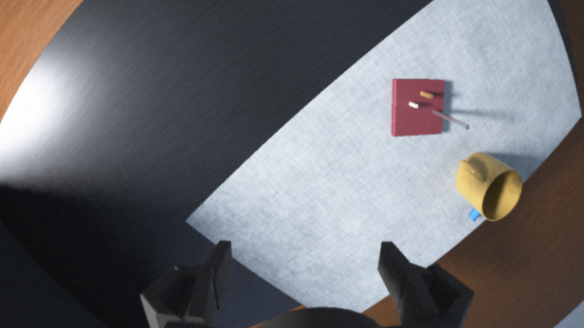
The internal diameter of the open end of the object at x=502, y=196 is 0.07 metres.
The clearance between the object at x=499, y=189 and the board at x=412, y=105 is 0.04 metres.
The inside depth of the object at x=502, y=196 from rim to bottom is 0.06 metres.
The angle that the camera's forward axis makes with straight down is 22 degrees.
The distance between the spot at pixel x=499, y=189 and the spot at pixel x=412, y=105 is 0.20 metres.
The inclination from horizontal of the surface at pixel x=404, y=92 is 0 degrees.
